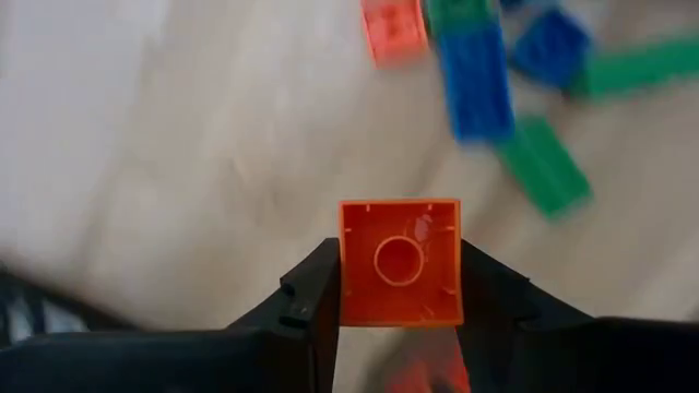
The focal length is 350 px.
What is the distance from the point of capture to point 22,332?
0.263 meters

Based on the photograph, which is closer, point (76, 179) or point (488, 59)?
point (488, 59)

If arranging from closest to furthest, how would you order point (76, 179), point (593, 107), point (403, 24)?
point (403, 24) → point (593, 107) → point (76, 179)

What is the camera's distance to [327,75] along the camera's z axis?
22.2cm

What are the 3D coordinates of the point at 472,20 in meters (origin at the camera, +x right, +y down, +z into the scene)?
(0.065, -0.097, 0.189)

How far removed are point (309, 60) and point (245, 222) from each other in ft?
0.392

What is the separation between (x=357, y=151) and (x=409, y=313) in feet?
0.511

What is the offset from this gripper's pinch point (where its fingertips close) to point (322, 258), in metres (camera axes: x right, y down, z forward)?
(-0.018, -0.004, -0.017)

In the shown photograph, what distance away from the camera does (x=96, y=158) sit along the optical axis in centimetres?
24.7

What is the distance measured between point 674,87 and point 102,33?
35.7 centimetres

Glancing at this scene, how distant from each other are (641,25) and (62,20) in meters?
0.352

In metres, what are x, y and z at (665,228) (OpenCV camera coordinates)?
(0.213, 0.020, 0.238)

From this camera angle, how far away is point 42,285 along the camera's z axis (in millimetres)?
280

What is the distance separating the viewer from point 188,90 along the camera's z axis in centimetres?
23.0

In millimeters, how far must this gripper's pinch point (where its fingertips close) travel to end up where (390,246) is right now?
17

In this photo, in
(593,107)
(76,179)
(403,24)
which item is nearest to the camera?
(403,24)

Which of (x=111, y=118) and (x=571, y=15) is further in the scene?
(x=111, y=118)

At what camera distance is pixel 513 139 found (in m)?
0.208

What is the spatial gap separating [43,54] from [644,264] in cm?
43.1

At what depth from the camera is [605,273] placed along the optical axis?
24.9 cm

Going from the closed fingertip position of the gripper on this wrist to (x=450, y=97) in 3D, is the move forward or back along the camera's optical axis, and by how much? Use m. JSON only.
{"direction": "forward", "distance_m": 0.094}

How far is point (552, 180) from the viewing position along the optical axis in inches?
8.44

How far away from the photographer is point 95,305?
283mm

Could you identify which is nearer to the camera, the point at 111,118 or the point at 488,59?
the point at 488,59

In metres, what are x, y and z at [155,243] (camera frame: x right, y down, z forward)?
(-0.148, 0.033, 0.264)

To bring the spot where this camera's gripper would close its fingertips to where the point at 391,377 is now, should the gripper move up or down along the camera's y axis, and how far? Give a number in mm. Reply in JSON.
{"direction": "down", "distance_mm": 100}

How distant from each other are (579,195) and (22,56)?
368 mm
